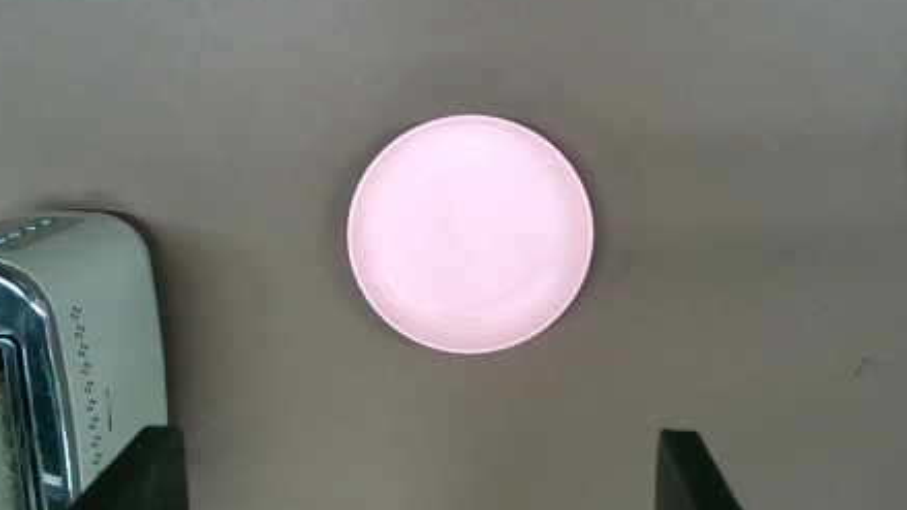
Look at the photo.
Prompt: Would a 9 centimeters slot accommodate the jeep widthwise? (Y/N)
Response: No jeep in view

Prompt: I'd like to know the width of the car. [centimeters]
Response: No car visible

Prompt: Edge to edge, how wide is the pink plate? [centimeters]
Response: 20.2

